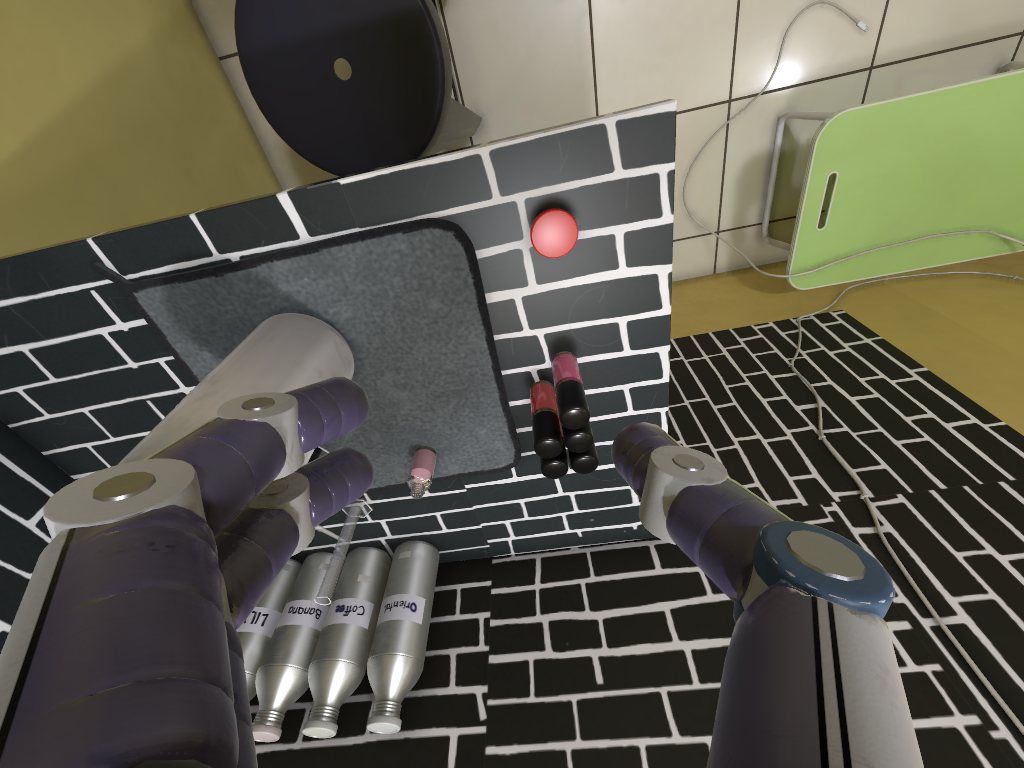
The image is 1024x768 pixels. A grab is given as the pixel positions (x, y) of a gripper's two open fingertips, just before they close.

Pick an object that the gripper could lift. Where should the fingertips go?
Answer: [[517, 240], [587, 214]]

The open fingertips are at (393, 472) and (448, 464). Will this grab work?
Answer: Yes

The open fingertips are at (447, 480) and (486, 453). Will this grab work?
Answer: No

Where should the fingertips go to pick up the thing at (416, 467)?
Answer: [[403, 457], [437, 483]]

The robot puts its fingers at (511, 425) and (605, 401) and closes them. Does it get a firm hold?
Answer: Yes

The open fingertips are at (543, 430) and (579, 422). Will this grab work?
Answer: No

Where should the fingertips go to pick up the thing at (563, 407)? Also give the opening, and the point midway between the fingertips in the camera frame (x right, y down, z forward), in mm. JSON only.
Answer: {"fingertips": [[521, 430], [600, 415]], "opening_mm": 74, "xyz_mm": [45, 36, 386]}

